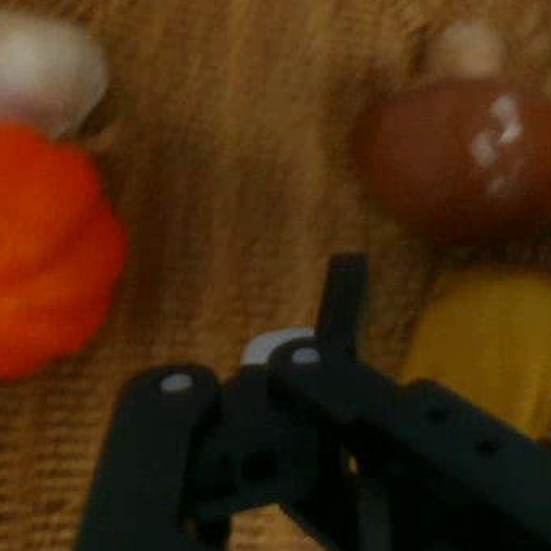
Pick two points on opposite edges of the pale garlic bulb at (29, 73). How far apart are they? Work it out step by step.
Physical size ~ 3.6 cm
Edges: (19, 122), (43, 16)
Size in pixels = sqrt((43 - 19)**2 + (122 - 16)**2) = 109 px
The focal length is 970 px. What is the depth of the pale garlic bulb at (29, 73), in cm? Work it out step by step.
Depth = focal length * physical size / size in pixels = 970 * 3.6 / 109 = 32.0 cm
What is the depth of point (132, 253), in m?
0.34
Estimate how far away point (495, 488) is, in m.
0.10
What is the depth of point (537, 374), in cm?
28.3
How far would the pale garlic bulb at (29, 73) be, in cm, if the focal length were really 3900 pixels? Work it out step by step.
Depth = focal length * physical size / size in pixels = 3900 * 3.6 / 109 = 128.8 cm
